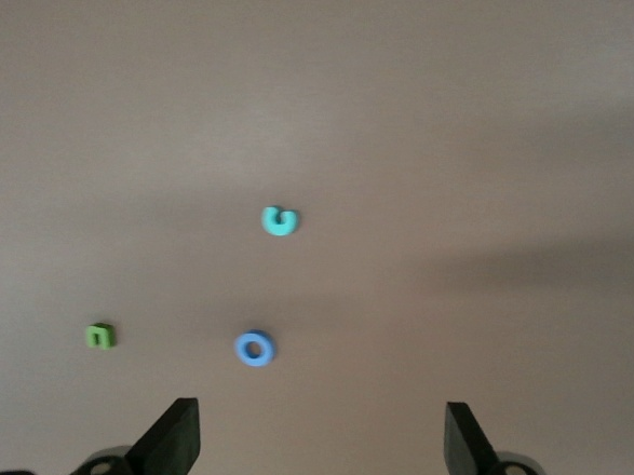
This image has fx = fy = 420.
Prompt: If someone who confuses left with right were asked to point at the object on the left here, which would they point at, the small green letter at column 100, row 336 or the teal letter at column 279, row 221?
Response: the teal letter

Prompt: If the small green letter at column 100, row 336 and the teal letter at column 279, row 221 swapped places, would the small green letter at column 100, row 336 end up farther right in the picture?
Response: yes

